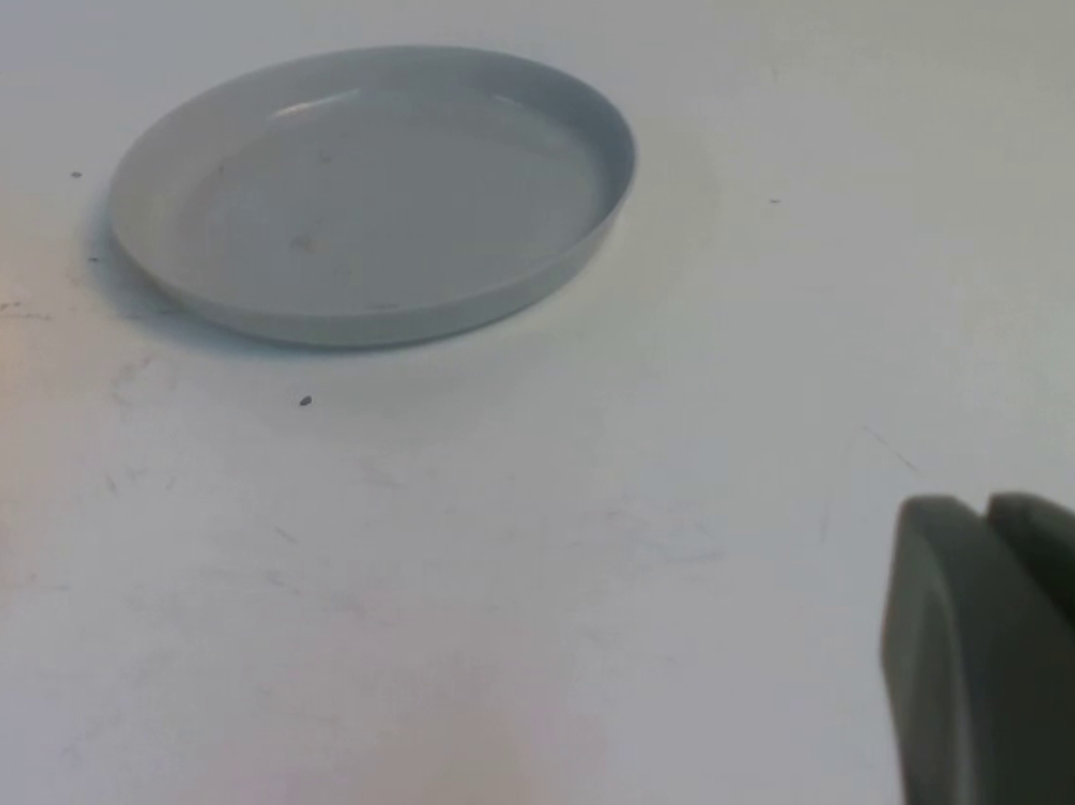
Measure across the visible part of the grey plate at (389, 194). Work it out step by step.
Actual size: about 18.0 cm
Edge pixels: (111, 196), (622, 196)
Size in the image = 622 - 111 = 511 px
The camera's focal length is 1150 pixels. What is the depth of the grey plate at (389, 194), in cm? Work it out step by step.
Distance = focal length * actual size / size in the image = 1150 * 18.0 / 511 = 40.5 cm
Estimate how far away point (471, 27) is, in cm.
53.8
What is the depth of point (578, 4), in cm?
55.4
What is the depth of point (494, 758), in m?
0.253
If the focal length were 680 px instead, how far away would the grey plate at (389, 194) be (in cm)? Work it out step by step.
Distance = focal length * actual size / size in the image = 680 * 18.0 / 511 = 24.0 cm
